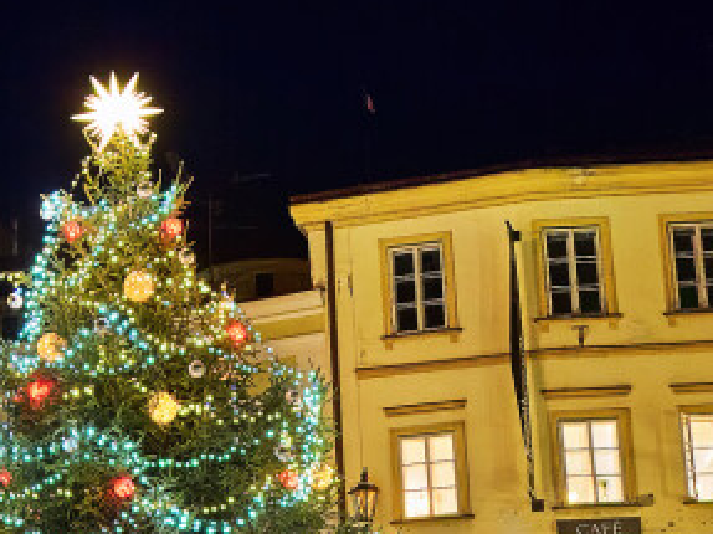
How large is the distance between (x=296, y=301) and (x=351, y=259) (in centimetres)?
141

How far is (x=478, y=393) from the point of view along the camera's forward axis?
104 feet

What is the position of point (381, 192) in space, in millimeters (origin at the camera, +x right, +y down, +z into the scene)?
(463, -1420, 32998)

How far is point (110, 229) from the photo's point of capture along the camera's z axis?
2084 centimetres

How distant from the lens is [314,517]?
20143 mm

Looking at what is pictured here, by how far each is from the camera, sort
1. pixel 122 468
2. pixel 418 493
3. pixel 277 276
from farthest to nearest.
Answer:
1. pixel 277 276
2. pixel 418 493
3. pixel 122 468

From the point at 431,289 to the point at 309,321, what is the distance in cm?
257

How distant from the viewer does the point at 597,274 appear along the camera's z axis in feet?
106

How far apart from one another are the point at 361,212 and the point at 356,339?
2.51 meters

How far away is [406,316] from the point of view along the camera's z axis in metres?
32.7

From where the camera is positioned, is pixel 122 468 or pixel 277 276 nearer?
pixel 122 468

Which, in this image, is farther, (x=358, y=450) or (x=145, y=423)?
(x=358, y=450)

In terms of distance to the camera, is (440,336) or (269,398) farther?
(440,336)

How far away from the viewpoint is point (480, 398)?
31612 millimetres

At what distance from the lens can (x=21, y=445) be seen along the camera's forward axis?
1972cm

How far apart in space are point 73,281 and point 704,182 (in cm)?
1575

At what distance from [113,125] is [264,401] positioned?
158 inches

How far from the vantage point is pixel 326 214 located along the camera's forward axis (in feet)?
110

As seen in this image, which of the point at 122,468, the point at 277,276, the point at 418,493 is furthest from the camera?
the point at 277,276

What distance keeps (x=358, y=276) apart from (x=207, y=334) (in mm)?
12615

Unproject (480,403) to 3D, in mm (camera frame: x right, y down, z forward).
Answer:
(2268, 2511, 31592)

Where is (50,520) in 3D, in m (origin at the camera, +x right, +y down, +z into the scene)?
(-3.53, 2.93, 19.51)

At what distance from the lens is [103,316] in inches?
797
